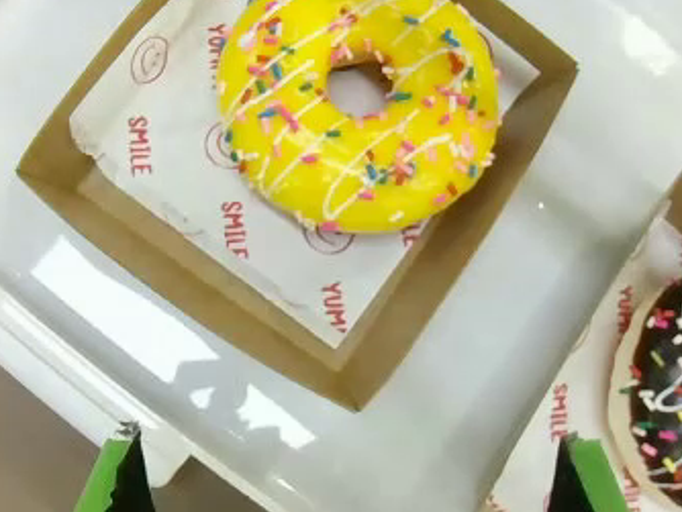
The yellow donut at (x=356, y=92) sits 0.25 m from the camera.
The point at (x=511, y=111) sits 0.26 m from the camera.
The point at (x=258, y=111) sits 0.22 m from the camera.
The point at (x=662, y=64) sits 0.28 m from the camera.
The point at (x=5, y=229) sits 0.23 m from the camera.
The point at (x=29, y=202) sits 0.23 m from the camera.
